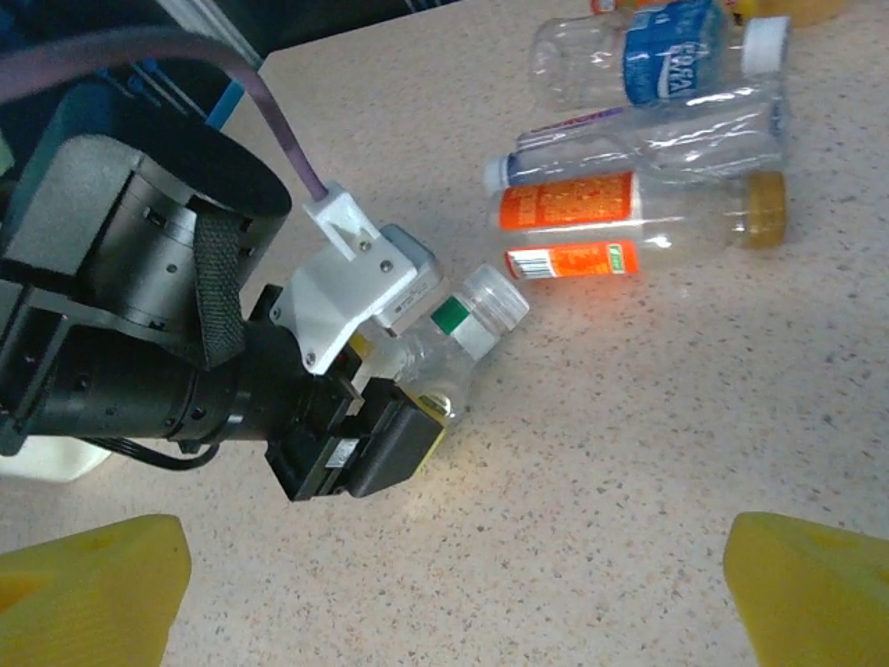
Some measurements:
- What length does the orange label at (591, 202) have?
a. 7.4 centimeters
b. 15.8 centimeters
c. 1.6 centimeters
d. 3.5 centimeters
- a. 7.4 centimeters
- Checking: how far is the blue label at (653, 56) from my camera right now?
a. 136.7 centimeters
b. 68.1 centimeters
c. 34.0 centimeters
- c. 34.0 centimeters
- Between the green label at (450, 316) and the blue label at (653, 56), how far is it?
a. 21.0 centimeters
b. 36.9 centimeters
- a. 21.0 centimeters
